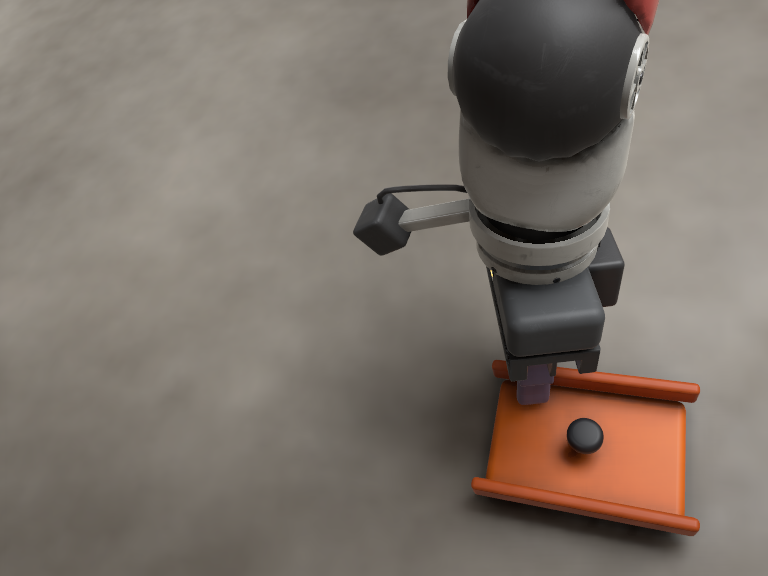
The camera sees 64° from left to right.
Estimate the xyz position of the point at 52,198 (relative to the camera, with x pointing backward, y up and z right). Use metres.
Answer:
(-0.696, 0.101, -0.375)

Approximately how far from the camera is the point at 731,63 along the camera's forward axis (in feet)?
1.805

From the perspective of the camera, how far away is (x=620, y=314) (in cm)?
45.2

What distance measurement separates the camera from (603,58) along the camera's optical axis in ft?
0.737

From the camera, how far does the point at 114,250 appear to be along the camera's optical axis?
2.051 ft

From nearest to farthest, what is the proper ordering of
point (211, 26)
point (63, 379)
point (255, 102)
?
1. point (63, 379)
2. point (255, 102)
3. point (211, 26)

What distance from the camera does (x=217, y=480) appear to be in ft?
1.521

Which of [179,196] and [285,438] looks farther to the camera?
[179,196]

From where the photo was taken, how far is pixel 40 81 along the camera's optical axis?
0.839 meters

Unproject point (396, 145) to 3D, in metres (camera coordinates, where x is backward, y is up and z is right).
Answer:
(-0.602, 0.139, 0.012)

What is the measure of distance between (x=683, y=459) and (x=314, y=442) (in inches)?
9.84

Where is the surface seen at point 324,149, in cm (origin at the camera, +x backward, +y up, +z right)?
(-62.5, 14.1, -6.0)

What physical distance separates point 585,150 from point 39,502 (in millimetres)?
485

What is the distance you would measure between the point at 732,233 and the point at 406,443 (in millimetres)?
290

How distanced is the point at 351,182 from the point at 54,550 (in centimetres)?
39.2

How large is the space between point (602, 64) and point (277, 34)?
0.614 meters

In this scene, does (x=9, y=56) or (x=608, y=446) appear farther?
(x=9, y=56)

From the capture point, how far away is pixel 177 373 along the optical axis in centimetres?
52.5

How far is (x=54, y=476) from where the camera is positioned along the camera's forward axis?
0.502 m

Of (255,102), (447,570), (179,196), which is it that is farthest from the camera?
(255,102)

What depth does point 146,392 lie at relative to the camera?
52.3 centimetres

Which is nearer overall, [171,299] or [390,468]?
[390,468]

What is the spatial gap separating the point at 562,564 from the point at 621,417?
0.099m
